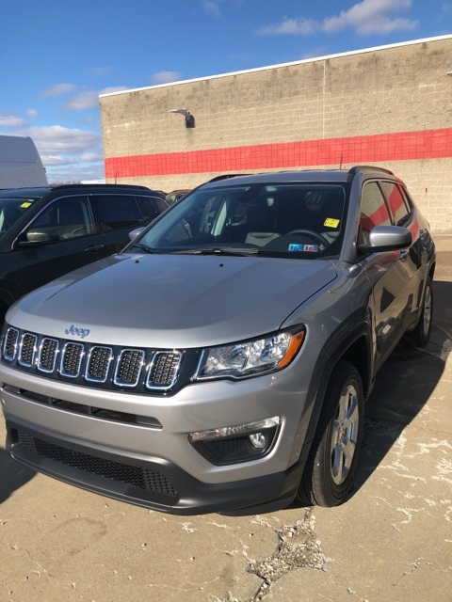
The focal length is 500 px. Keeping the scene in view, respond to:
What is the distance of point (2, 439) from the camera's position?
362 centimetres

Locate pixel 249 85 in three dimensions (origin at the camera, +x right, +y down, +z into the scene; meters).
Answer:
(0.87, -8.18, 19.03)

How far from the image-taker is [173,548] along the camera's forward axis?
2.45 meters

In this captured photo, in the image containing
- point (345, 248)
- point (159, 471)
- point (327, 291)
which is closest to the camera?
point (159, 471)

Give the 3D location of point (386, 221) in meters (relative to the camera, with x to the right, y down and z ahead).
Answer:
(1.24, -0.62, 3.89)

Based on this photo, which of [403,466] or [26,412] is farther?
[403,466]

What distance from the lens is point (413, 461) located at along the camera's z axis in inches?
122

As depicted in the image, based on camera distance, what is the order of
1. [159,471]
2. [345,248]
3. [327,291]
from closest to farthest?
[159,471], [327,291], [345,248]

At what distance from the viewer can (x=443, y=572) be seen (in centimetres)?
223

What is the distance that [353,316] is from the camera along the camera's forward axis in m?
2.66

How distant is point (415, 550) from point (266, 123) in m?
18.6

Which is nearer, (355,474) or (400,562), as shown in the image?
(400,562)

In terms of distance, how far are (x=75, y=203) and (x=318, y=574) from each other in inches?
186

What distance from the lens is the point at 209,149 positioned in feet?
67.8

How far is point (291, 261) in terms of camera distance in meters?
2.95

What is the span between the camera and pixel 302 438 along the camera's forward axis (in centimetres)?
222

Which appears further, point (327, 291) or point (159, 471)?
point (327, 291)

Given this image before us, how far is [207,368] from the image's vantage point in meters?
2.09

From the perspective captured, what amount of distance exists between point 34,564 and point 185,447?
1027 millimetres

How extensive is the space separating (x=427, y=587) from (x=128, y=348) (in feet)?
5.37

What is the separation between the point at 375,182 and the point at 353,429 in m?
2.02

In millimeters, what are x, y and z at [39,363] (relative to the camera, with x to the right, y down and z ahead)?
(-896, 300, 2410)

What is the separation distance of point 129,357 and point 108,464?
53cm
